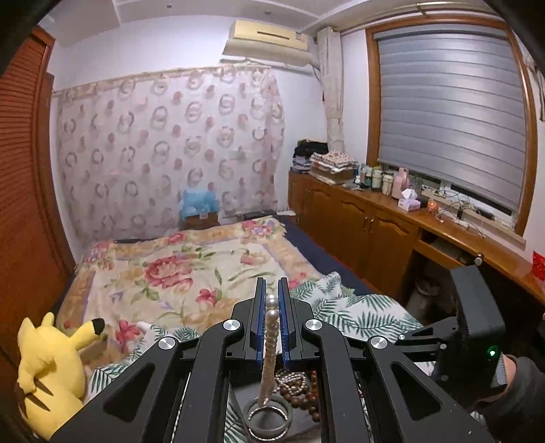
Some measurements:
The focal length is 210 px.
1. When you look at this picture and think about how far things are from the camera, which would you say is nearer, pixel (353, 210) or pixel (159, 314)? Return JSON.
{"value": "pixel (159, 314)"}
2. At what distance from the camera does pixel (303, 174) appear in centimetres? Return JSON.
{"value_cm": 206}
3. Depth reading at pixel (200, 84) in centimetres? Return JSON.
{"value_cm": 148}
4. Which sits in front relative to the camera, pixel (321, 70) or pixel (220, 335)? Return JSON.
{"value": "pixel (220, 335)"}
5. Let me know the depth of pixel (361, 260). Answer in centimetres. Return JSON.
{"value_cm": 150}
